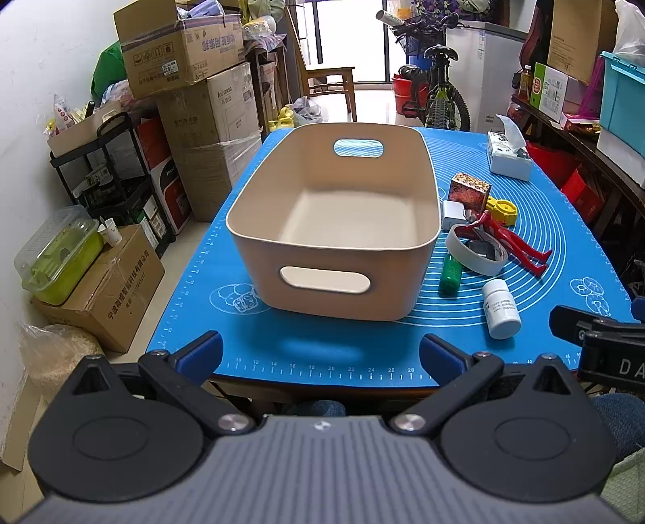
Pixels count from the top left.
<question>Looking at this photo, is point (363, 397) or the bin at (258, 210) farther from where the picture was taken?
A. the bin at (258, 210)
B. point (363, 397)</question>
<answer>A</answer>
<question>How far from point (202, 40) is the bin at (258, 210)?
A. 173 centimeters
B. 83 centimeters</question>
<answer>B</answer>
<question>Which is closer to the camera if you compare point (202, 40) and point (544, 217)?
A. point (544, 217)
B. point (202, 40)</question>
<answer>A</answer>
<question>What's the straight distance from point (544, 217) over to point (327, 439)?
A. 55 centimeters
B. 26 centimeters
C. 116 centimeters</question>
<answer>A</answer>
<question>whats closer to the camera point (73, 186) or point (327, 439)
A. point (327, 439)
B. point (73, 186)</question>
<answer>A</answer>
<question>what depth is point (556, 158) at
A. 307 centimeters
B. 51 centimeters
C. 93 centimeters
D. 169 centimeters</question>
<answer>C</answer>
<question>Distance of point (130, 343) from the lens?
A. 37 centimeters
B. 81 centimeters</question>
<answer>B</answer>
